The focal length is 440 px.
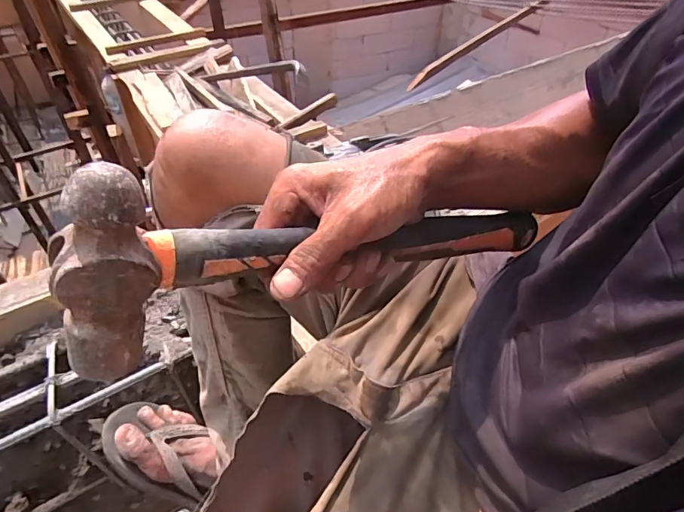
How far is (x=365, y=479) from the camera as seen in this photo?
36.1 cm

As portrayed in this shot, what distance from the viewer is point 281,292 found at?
25.3 centimetres

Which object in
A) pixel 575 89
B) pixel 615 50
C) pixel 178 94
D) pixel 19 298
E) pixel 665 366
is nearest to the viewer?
pixel 665 366

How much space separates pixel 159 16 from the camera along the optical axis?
64.24 inches

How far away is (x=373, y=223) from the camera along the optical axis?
261mm

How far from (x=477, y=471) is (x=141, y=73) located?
4.309 ft

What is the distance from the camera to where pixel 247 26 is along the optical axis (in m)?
2.50

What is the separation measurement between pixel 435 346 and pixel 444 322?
1.08 inches

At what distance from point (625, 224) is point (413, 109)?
1057mm

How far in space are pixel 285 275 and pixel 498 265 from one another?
0.913 feet

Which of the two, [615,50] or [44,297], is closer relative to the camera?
[615,50]

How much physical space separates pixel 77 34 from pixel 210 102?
1085mm

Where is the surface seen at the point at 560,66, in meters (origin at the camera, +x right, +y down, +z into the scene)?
(0.714, -0.621, 1.447)

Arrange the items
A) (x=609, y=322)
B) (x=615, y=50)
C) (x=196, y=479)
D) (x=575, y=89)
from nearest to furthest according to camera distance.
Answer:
(x=609, y=322), (x=615, y=50), (x=196, y=479), (x=575, y=89)

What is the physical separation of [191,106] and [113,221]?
1.03 m

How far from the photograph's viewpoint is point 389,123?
1203 millimetres

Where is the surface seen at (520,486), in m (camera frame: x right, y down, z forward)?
(0.121, 0.155, 0.298)

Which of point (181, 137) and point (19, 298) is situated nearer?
point (181, 137)

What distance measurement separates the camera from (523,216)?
0.39 m

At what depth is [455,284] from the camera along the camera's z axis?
1.467 feet

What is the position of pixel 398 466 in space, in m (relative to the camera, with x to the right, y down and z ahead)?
(0.047, 0.173, 0.364)

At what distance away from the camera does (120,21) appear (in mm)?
1726

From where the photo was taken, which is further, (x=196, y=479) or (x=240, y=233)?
(x=196, y=479)
